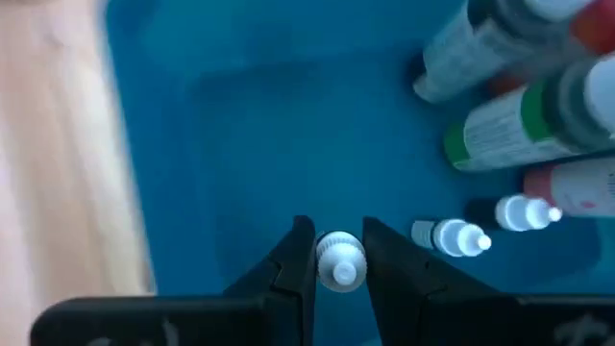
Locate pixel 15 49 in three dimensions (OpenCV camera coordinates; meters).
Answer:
(-0.150, -0.064, 0.158)

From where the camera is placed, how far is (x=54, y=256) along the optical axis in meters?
0.150

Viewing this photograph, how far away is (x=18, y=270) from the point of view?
0.147 m

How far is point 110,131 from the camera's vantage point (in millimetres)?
161

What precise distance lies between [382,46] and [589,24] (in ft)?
0.305

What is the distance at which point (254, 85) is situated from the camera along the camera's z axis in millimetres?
174

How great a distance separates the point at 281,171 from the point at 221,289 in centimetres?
6.9

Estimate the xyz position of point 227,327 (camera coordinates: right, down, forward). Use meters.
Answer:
(-0.009, 0.018, 0.036)

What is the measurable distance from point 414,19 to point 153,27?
128 mm

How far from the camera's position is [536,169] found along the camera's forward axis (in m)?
0.181

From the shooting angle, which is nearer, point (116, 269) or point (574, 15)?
point (574, 15)

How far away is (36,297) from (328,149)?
16.2 cm

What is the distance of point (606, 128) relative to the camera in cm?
10.6

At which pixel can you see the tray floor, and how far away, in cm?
[249, 144], 17.0 cm

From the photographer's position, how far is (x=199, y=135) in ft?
0.547

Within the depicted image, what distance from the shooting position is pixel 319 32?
15.9 cm

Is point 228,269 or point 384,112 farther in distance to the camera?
point 384,112
